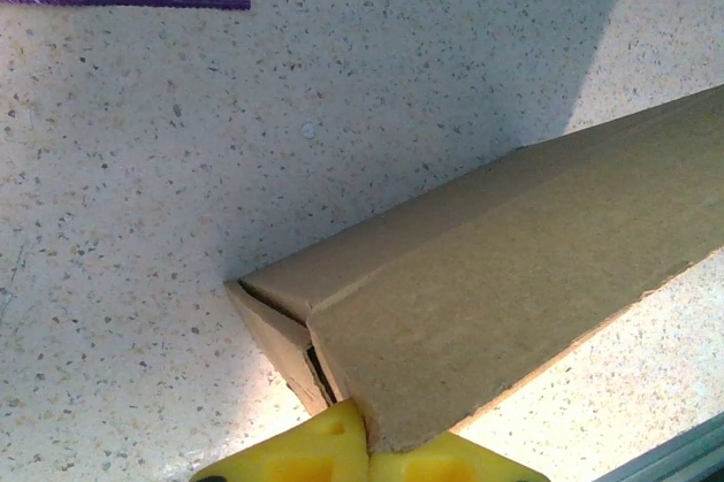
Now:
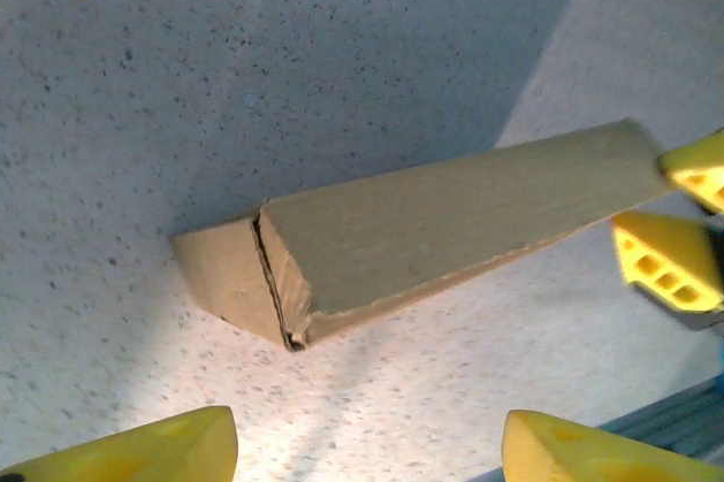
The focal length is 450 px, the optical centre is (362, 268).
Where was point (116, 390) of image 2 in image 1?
[218, 453]
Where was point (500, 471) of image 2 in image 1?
[613, 473]
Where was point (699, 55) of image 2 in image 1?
out of view
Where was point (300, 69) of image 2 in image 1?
[358, 82]
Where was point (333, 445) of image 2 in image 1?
hidden
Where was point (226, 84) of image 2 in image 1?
[281, 119]
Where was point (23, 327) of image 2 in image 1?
[123, 408]
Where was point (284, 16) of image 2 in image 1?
[333, 25]
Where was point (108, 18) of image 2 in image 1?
[151, 76]
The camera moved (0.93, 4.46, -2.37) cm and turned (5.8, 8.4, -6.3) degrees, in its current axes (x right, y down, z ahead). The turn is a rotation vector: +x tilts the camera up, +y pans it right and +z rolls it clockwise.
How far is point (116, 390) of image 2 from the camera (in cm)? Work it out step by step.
Same point in image 1: (218, 453)
Lens distortion: small
Without the rotation = (218, 453) rotated by (-5.8, -8.4, 6.3) degrees = (107, 500)
Shift in y = 500 − 390 = 110 px
Pixels from centre = 500 − 268 = 232 px
Depth = (focal length × move down − pixels from centre × move ahead) ÷ shift = (450 × 4.46 − 232 × (-2.37)) ÷ 110 = (2007 − (-549.84)) ÷ 110 = 2556.84 ÷ 110 = 23.2 cm
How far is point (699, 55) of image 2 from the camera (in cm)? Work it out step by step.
Same point in image 1: out of view, so can't triangulate
Estimated depth ≈ 53.8 cm
